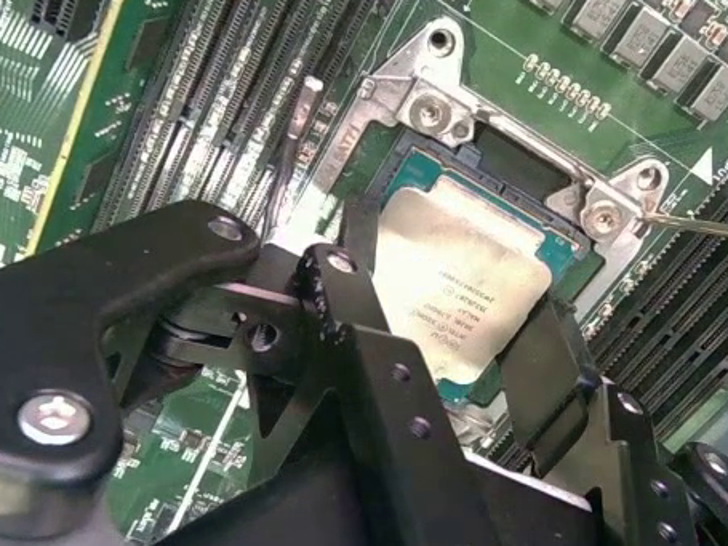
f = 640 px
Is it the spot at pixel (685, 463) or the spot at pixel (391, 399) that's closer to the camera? The spot at pixel (391, 399)
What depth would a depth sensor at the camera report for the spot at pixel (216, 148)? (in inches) 5.7 inches
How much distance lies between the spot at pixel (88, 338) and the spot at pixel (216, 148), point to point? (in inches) 3.2 inches
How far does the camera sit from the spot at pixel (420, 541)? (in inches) 2.4 inches
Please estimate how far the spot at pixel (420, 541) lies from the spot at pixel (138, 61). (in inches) 4.1 inches
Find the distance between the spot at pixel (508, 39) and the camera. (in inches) 5.2 inches
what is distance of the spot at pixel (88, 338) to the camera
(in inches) 2.9 inches
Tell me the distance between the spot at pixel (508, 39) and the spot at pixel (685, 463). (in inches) 3.6 inches
